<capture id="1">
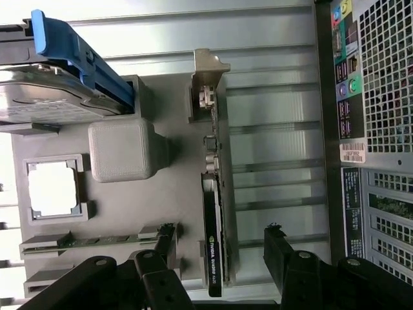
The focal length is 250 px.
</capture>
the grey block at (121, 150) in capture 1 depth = 11.5 cm
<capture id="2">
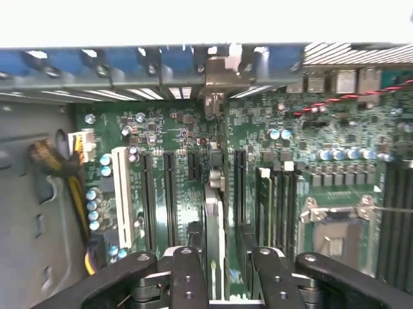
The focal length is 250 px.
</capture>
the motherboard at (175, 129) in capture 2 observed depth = 21.8 cm
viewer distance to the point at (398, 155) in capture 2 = 23.3 cm
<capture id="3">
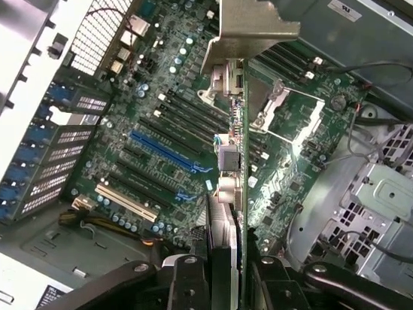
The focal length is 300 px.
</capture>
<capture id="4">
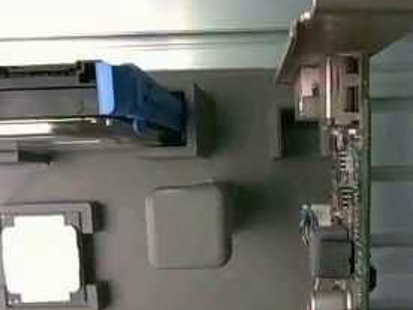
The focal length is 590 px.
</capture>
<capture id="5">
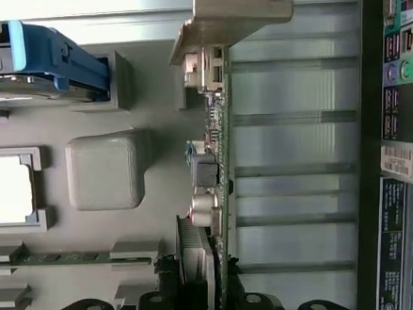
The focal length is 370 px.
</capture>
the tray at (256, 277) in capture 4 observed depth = 34.4 cm
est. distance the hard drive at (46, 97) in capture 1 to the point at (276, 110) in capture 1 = 20.2 cm
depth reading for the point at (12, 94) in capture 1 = 12.9 cm
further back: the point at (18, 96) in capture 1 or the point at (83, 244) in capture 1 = the point at (83, 244) in capture 1
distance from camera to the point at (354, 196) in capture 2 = 23.8 cm
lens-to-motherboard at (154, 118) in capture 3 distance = 38.0 cm
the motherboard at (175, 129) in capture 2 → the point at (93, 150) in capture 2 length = 6.9 cm
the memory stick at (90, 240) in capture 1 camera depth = 24.3 cm
